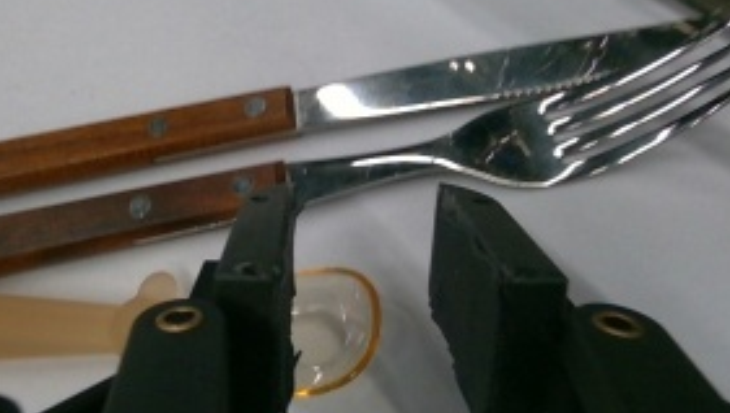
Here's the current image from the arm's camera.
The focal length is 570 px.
How far does the fork at (484, 154) lie from the point of view of this shot? -> approximately 13.7 cm
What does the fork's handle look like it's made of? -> Brown wood with metal rivets
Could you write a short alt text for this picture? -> Dark gripper jaws reach toward cutlery and a clear, amber-rimmed object on a pale surface.
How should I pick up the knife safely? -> By its handle, avoiding the serrated edge
